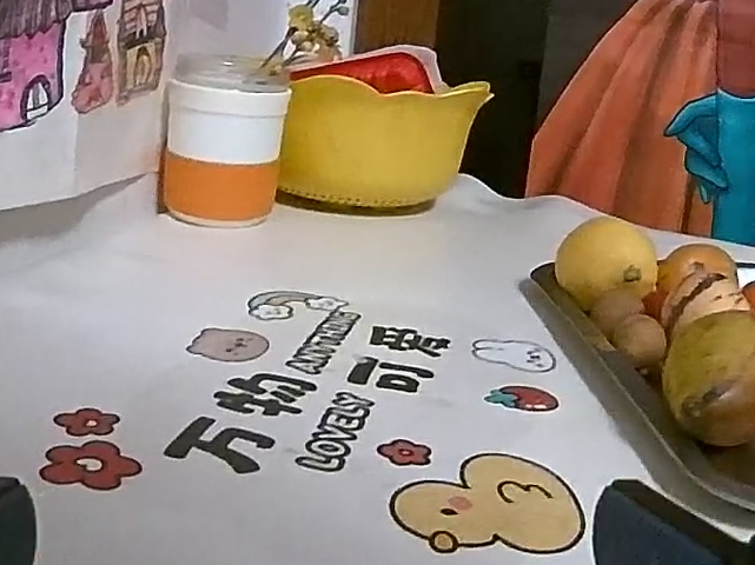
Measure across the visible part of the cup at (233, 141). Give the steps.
Physical size: about 7.6 cm
Edges: (167, 135), (281, 146)
Apparent size = sqrt((281 - 167)^2 + (146 - 135)^2) = 115 px
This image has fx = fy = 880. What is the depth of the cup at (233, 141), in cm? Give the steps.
Depth = focal length * physical size / apparent size = 880 * 7.6 / 115 = 58.2 cm
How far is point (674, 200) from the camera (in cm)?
98.9
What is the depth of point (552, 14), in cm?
96.5
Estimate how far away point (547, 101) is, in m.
0.995
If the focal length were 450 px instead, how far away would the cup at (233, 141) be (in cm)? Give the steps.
Depth = focal length * physical size / apparent size = 450 * 7.6 / 115 = 29.7 cm
